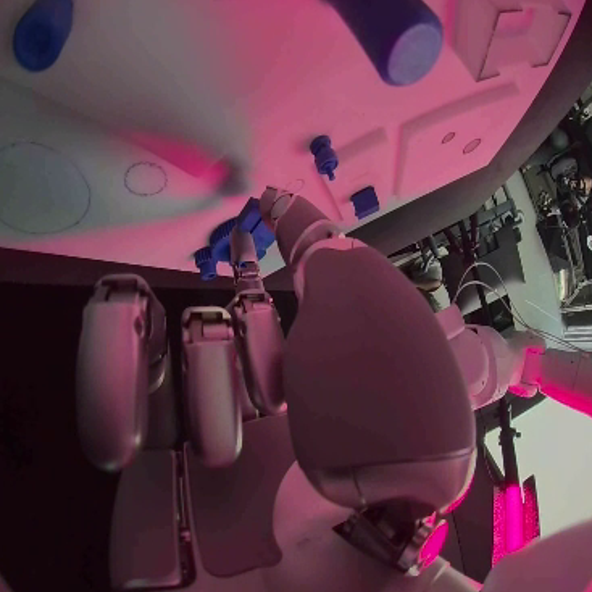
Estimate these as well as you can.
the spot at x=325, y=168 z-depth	11.8 centimetres
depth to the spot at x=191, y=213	13.6 centimetres
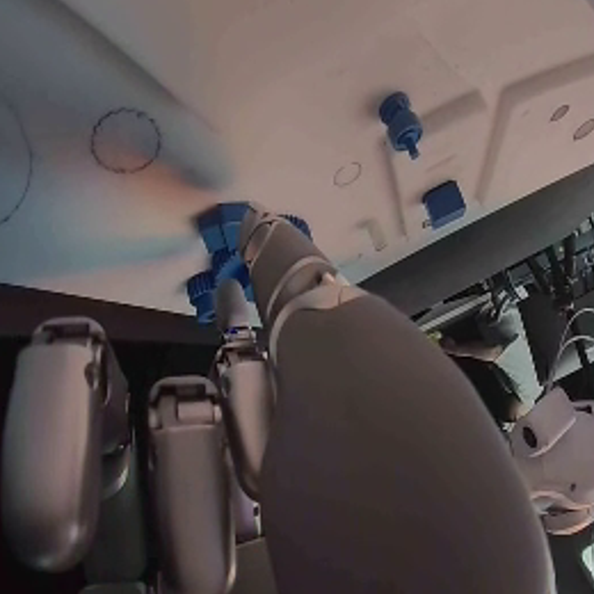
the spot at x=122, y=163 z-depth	9.7 centimetres
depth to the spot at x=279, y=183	14.2 centimetres
